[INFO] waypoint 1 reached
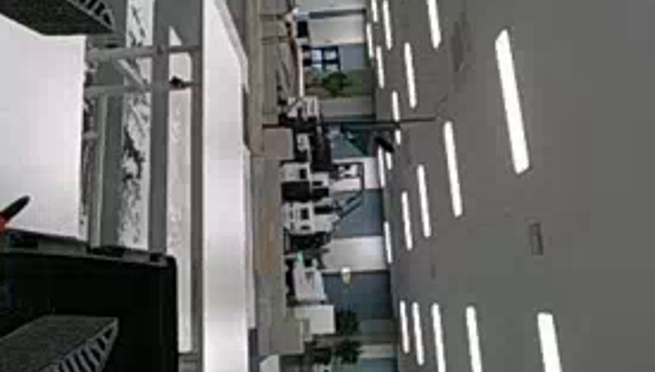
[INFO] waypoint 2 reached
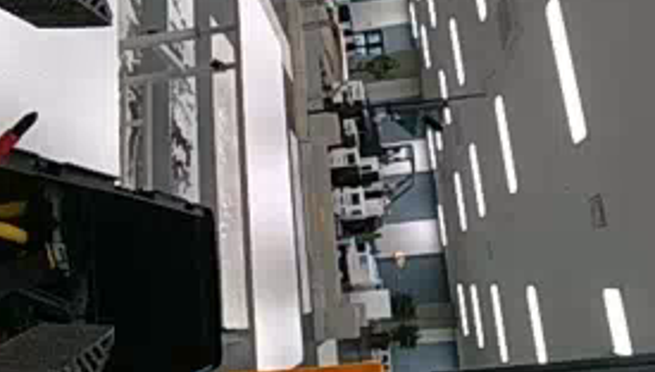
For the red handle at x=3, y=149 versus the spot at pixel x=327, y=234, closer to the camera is the red handle at x=3, y=149.
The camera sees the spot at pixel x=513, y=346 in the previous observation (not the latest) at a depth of 4.94 m.
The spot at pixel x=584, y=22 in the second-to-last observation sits 3.35 m from the camera.
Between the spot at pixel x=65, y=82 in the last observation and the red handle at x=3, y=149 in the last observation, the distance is 0.36 m.
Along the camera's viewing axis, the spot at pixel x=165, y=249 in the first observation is 3.21 m out.
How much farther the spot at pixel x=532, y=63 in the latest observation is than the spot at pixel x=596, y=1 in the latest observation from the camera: 1.63 m.
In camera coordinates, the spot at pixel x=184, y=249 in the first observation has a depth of 3.61 m.
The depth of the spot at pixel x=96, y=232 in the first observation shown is 1.93 m.
